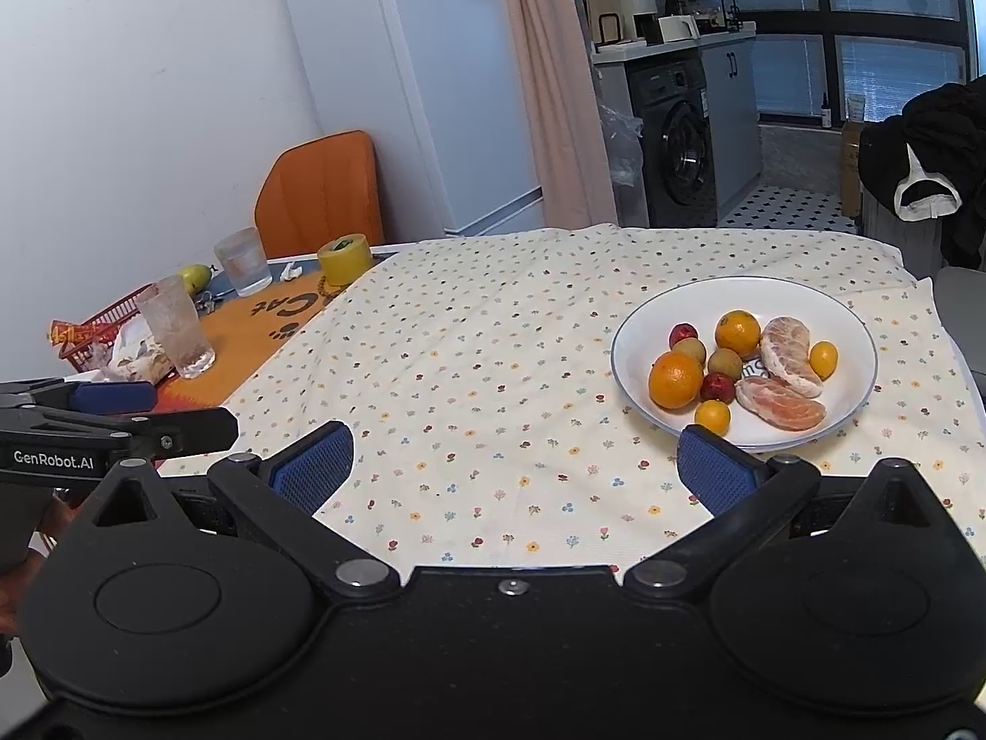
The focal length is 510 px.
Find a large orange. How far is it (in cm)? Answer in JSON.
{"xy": [676, 373], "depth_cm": 33.8}
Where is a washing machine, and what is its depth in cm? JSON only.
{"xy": [666, 85], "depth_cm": 174.5}
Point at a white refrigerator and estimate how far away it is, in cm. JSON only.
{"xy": [397, 9], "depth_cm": 98.1}
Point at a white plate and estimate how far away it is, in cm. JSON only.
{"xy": [699, 303], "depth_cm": 42.7}
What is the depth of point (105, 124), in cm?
96.0
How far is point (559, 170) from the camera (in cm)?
140.5
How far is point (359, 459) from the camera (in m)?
0.38
